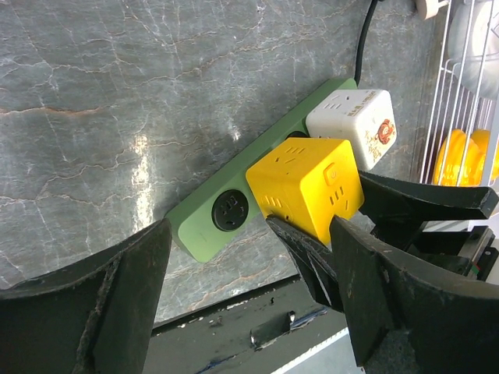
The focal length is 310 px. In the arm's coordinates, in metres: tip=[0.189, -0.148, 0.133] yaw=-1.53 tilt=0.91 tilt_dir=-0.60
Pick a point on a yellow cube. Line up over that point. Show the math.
Yellow cube: pixel (306, 182)
Spot straight below the gripper: (157, 188)
Offset right in the picture: about 0.059 m
Offset up in the picture: about 0.013 m
Picture right, in the arm's axes = (cos(yaw), sin(yaw)) = (cos(-1.53), sin(-1.53)) = (0.041, -0.999)
Picture up, in the arm's axes = (-sin(yaw), cos(yaw)) = (0.999, 0.041)
Move = offset right * picture right + offset up * picture up = 0.059 * (0.041, -0.999) + 0.013 * (0.999, 0.041) = (0.015, -0.058) m
Goal = tip + move = (0.189, -0.148) + (0.015, -0.058) = (0.204, -0.206) m
Length of the move = sqrt(0.015^2 + (-0.058)^2) = 0.060 m
Lined up already (within 0.02 m)? 0.060 >= 0.02, so no
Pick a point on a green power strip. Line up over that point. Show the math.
Green power strip: pixel (196, 234)
Spot straight below the gripper: (157, 188)
Offset right in the picture: about 0.020 m
Offset up in the picture: about -0.037 m
Picture right, in the arm's axes = (cos(yaw), sin(yaw)) = (cos(-1.53), sin(-1.53)) = (0.041, -0.999)
Picture up, in the arm's axes = (-sin(yaw), cos(yaw)) = (0.999, 0.041)
Move = offset right * picture right + offset up * picture up = 0.020 * (0.041, -0.999) + (-0.037) * (0.999, 0.041) = (-0.036, -0.021) m
Goal = tip + move = (0.189, -0.148) + (-0.036, -0.021) = (0.153, -0.169) m
Length of the move = sqrt((-0.036)^2 + (-0.021)^2) = 0.042 m
Lined up already (within 0.02 m)? 0.042 >= 0.02, so no
